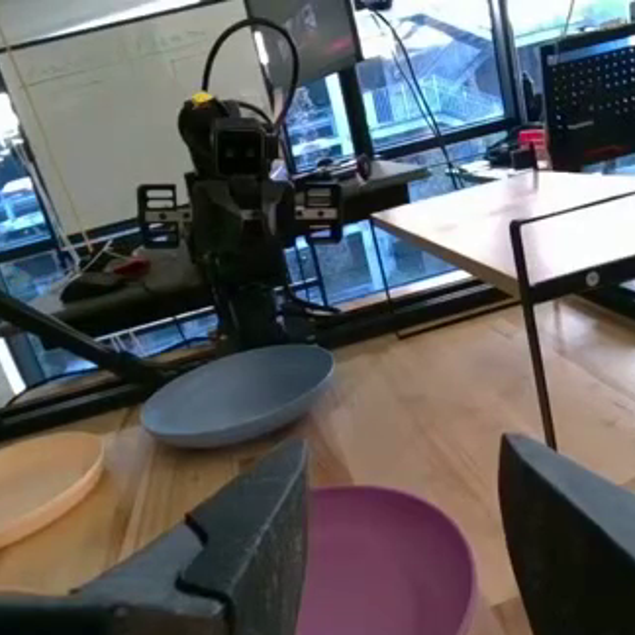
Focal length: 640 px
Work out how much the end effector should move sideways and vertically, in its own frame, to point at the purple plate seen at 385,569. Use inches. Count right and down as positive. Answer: [0.5, 7.4]
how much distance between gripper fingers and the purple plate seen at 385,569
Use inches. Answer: 11.0
